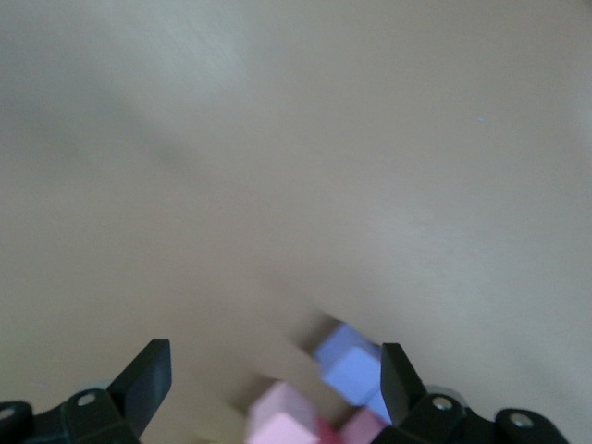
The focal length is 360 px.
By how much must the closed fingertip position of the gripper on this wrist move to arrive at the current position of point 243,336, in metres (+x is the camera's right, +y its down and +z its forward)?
(-0.062, 0.083, 0.306)

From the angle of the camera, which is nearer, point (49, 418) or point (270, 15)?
point (49, 418)

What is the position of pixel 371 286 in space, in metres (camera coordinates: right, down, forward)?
(0.095, 0.079, 0.468)

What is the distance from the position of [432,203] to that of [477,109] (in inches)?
4.96

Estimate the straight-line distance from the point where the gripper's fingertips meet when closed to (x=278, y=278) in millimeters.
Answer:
295

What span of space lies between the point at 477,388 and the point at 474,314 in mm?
115

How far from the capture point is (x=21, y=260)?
43.5 cm

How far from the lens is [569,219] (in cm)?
46.6

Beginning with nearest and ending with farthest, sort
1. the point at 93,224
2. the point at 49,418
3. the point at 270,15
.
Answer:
1. the point at 49,418
2. the point at 270,15
3. the point at 93,224

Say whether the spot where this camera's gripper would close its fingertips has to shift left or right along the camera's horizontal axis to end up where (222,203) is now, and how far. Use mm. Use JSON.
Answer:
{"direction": "left", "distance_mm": 83}

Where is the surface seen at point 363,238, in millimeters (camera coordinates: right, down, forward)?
(81, 16, 456)

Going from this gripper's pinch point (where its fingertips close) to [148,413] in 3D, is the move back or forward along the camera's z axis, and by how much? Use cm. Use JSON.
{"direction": "back", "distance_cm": 3.4}

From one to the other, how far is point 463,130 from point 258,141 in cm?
25.2

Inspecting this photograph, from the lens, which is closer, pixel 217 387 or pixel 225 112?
pixel 225 112

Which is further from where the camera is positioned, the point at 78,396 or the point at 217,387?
the point at 217,387

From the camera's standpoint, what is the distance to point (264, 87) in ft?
1.36

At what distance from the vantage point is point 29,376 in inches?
18.17

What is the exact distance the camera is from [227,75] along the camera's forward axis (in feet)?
1.35

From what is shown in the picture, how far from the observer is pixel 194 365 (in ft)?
1.55

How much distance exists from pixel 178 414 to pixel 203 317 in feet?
0.48

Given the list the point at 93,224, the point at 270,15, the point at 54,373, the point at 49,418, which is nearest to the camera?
the point at 49,418

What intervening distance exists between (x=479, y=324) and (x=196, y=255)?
1.276 feet

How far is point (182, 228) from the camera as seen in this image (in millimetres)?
439

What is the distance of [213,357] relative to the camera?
0.47 metres

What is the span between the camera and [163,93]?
41.1cm

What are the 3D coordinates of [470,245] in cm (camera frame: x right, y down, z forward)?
(22.4, 2.6, 46.6)

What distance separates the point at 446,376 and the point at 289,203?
0.33 m
